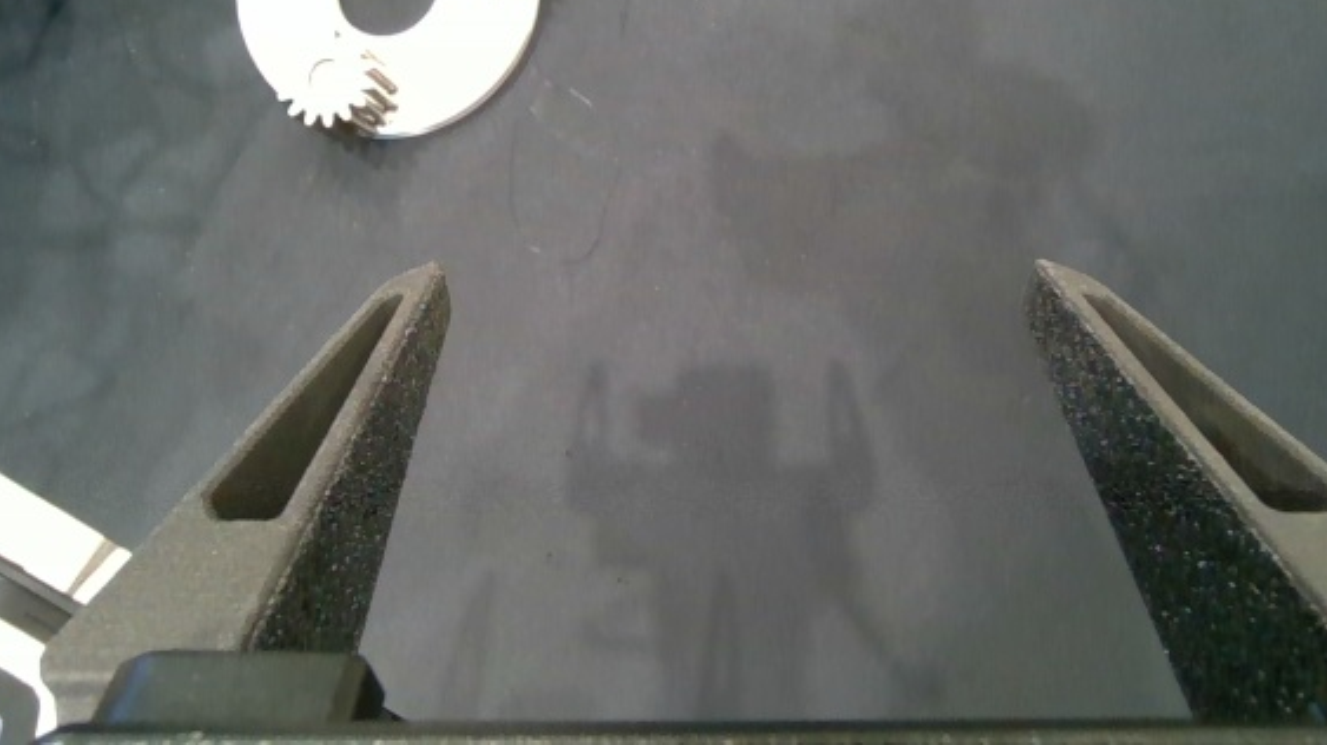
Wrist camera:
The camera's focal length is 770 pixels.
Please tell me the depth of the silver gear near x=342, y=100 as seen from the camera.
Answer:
roughly 0.318 m
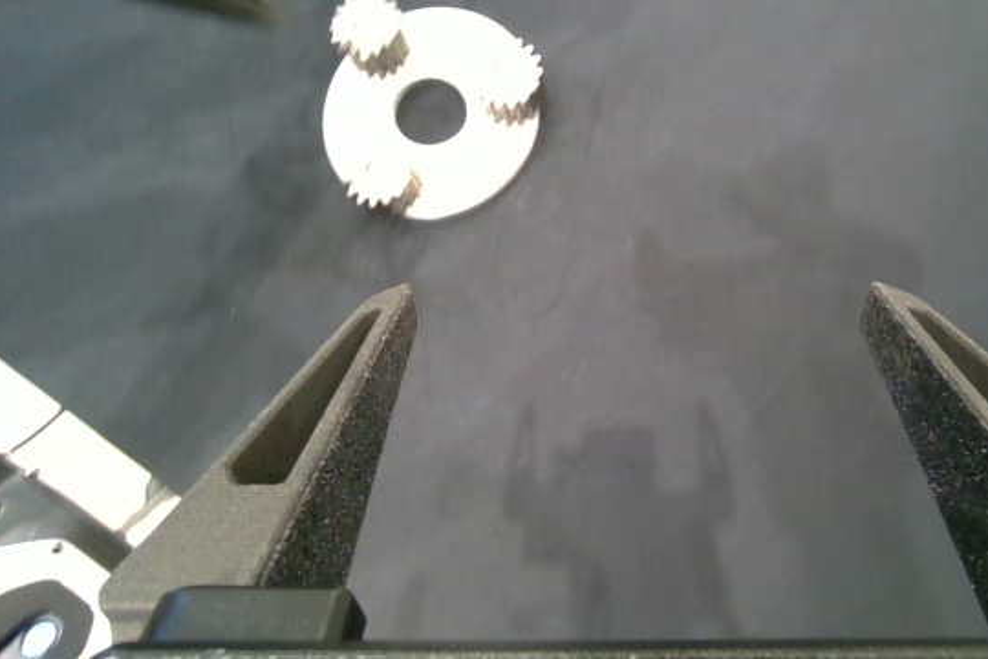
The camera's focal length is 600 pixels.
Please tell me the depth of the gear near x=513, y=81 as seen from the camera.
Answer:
roughly 0.364 m
